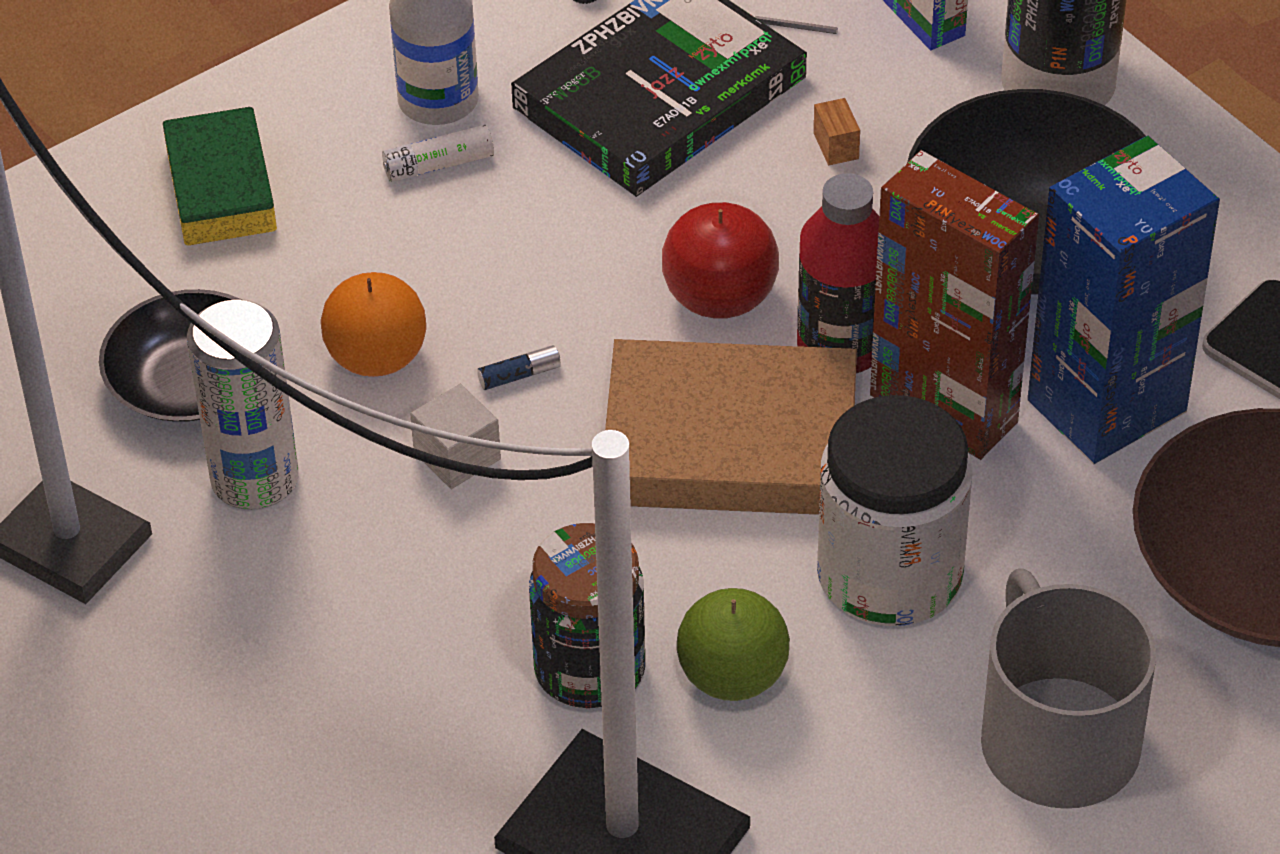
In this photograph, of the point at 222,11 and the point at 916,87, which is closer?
the point at 916,87

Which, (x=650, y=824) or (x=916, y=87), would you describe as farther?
(x=916, y=87)

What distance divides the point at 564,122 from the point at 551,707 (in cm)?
45.3

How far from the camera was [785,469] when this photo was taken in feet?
6.832

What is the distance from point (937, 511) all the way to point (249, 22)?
162.9cm

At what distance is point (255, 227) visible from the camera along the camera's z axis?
2246 millimetres

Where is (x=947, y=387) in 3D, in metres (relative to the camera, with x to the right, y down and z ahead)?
(0.183, -0.023, 2.096)

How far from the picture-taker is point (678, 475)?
2.081 meters

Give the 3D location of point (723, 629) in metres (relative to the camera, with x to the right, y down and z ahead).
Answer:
(0.047, 0.113, 1.967)

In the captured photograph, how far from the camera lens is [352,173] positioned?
2288mm

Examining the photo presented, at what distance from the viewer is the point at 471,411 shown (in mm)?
2102

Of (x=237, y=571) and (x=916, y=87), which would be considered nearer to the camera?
(x=237, y=571)

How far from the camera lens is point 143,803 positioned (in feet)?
6.448

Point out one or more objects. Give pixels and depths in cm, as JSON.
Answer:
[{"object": "box", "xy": [1121, 297], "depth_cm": 200.9}]

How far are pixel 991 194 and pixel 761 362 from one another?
0.661 feet

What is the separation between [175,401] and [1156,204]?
60.8cm

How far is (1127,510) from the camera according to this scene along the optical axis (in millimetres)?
2094

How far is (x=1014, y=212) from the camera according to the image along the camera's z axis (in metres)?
2.003
